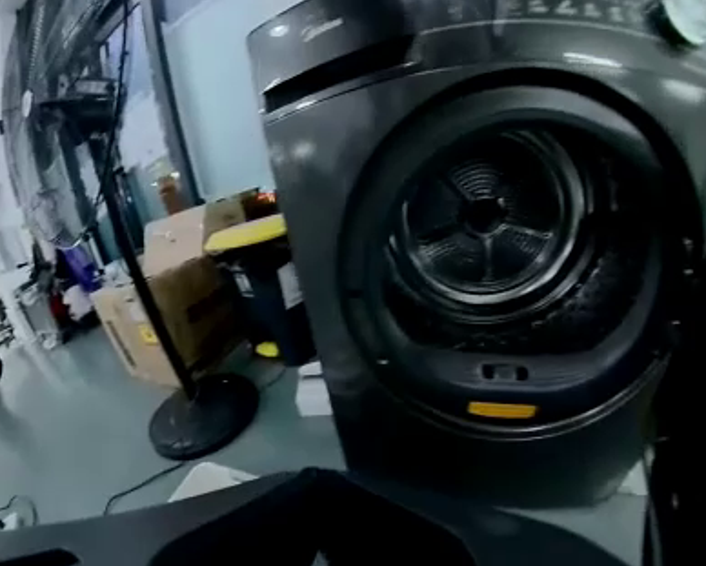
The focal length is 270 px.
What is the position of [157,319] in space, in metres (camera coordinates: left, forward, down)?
(0.579, 0.696, 0.088)

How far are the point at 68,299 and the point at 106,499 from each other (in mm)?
2481

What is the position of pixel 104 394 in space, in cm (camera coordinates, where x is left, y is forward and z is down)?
(124.1, 97.8, 50.2)

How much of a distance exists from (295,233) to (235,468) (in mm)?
664

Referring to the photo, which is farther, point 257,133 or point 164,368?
point 257,133

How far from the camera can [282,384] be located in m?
0.954

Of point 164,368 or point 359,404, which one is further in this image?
point 164,368

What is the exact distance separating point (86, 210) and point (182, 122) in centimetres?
167.7

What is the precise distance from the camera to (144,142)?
1639 millimetres

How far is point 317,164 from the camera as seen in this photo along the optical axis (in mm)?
319

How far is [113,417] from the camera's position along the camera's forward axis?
0.811m

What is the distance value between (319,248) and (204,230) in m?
1.006

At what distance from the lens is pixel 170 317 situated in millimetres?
919

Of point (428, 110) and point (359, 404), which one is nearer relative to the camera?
point (428, 110)

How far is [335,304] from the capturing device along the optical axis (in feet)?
1.275

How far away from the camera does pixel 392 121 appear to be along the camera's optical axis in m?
0.271

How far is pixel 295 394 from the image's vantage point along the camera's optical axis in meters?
0.897
